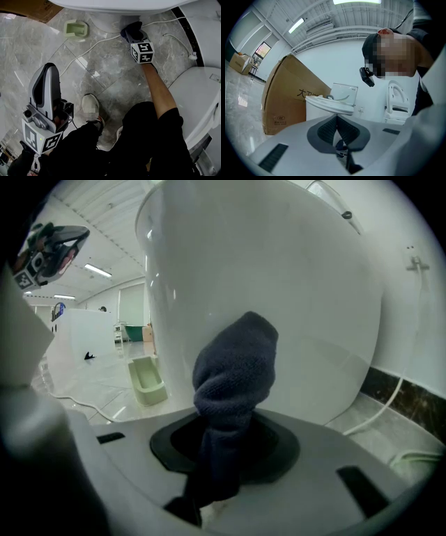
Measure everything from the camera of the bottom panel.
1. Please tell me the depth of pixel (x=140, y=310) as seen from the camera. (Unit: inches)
around 129.7 inches
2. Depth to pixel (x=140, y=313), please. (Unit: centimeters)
around 332.7 centimeters
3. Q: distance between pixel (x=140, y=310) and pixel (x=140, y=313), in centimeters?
around 12.1 centimeters
